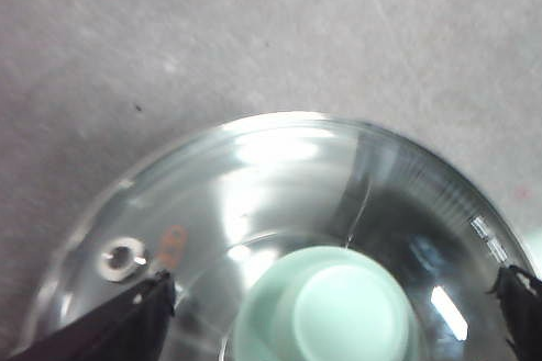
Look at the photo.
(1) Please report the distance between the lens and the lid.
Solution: 0.133 metres
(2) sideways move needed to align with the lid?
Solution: 0.002 metres to the left
